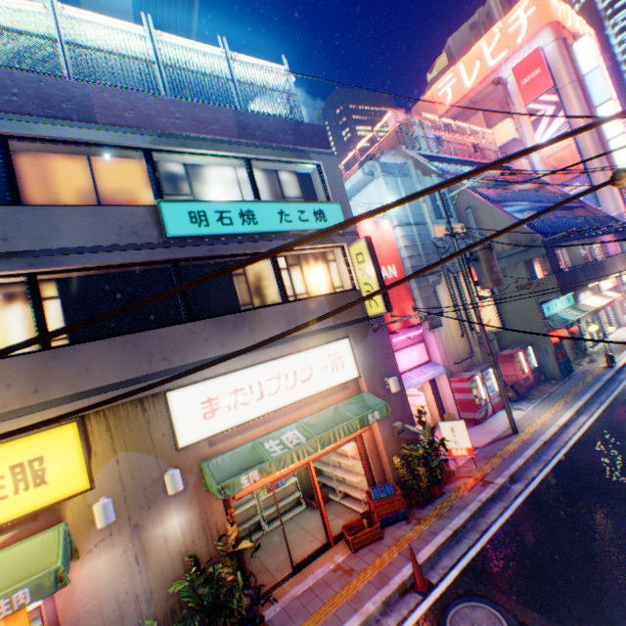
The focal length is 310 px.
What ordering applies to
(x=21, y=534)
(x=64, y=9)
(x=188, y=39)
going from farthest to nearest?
(x=188, y=39) → (x=64, y=9) → (x=21, y=534)

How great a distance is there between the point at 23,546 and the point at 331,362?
730 centimetres

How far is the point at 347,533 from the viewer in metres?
8.70

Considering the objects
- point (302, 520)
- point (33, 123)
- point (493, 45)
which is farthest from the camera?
point (493, 45)

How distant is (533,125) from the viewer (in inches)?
1270

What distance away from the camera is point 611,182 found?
2391mm

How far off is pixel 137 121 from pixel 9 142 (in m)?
2.65

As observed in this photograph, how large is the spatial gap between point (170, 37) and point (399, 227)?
413 inches

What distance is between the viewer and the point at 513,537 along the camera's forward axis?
24.3ft

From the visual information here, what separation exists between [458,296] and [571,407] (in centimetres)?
664

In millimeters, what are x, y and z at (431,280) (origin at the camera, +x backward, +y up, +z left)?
(-15594, 1632, -5921)

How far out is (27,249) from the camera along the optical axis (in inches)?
245

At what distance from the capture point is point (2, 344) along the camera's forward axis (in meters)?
6.20

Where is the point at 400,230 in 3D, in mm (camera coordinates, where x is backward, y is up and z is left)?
(-14430, 3810, -4036)

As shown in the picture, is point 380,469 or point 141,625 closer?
point 141,625

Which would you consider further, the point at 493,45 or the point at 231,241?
the point at 493,45

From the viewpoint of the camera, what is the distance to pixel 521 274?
17281mm

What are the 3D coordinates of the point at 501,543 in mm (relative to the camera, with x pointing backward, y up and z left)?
(-7340, -5402, -4415)

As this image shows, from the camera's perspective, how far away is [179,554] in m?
6.68

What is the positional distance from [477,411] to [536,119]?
111 feet

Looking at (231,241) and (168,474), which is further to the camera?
(231,241)

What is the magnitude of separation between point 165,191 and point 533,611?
12146 mm

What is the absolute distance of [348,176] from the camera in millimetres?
30094
